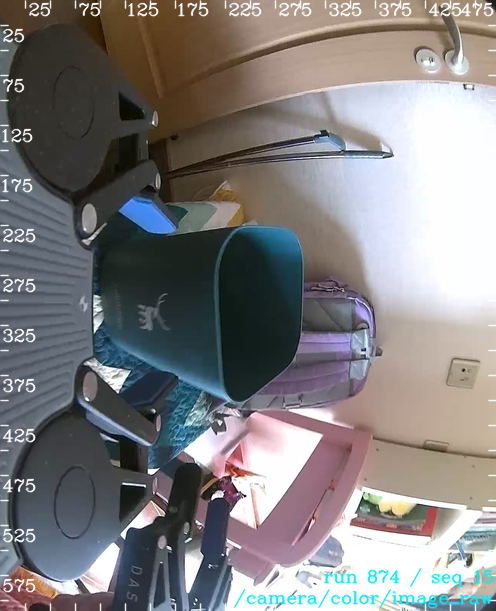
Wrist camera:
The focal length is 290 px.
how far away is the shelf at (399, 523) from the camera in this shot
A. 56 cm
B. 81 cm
A. 56 cm
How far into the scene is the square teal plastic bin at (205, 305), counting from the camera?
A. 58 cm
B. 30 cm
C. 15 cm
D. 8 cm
B. 30 cm
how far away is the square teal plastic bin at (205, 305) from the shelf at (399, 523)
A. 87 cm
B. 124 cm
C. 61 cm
A. 87 cm
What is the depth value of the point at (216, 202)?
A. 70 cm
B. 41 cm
A. 70 cm
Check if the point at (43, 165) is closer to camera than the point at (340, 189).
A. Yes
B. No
A. Yes
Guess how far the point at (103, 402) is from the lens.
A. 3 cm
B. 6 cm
B. 6 cm
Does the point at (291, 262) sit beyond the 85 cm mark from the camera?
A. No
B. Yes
A. No
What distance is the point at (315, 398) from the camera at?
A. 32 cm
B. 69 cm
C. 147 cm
B. 69 cm
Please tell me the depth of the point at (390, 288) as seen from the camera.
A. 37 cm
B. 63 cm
B. 63 cm
